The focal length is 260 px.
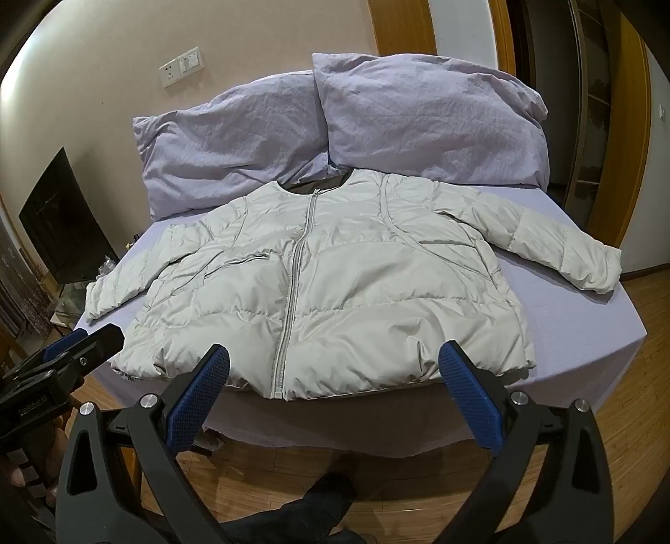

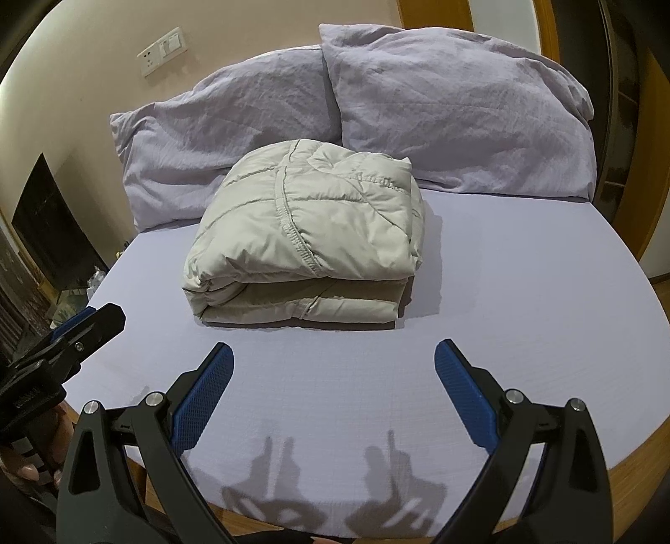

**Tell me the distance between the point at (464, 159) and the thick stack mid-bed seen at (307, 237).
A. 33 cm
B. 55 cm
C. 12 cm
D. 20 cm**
A

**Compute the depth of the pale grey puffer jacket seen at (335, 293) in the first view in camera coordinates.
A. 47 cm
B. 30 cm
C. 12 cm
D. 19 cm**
B

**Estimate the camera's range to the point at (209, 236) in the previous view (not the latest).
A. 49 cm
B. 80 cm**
A

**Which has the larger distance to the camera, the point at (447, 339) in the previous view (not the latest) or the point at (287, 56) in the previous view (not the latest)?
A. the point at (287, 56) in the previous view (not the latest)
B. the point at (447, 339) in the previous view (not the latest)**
A

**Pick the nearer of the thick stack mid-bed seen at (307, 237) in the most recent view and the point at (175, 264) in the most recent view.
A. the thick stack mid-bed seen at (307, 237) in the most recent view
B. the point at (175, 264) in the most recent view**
A

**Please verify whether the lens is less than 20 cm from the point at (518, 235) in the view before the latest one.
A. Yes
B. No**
B

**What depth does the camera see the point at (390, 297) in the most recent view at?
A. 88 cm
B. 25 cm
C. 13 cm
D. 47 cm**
B

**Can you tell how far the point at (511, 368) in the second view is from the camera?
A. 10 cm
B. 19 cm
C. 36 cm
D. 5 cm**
B

